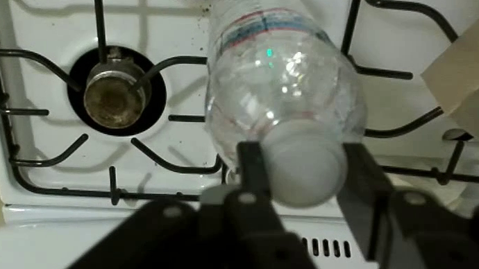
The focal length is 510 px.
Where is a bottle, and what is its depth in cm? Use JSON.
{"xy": [283, 98], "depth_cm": 17.7}
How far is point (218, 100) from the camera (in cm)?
19.2
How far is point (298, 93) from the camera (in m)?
0.18
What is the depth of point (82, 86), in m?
0.52
